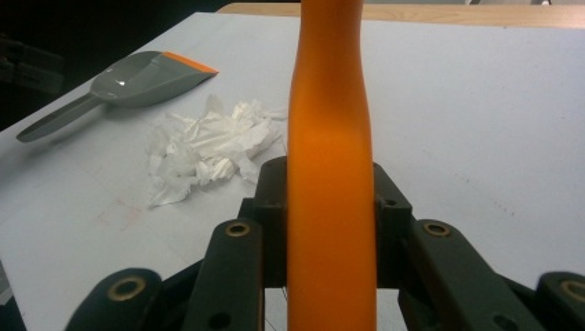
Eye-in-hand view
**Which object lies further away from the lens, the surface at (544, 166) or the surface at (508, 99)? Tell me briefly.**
It would be the surface at (508, 99).

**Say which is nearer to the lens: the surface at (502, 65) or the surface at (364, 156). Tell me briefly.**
The surface at (364, 156) is in front.

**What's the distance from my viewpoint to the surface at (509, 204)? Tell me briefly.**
Roughly 19.8 cm.

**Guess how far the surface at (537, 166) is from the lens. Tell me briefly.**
Around 21.2 cm.

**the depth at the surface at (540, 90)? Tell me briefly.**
Depth: 25.9 cm.

